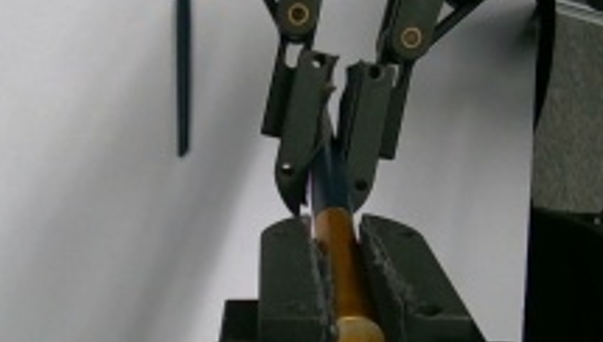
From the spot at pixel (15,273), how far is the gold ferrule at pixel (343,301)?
20.8 centimeters.

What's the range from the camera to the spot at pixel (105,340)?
24.2 centimeters.

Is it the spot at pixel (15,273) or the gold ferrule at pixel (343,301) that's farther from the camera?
The spot at pixel (15,273).

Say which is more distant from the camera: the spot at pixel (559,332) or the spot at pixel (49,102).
The spot at pixel (559,332).

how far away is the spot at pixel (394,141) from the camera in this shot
16.2 centimeters.

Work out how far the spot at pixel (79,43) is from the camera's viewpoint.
32.5 centimeters.

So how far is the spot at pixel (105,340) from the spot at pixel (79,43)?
16.4 centimeters.

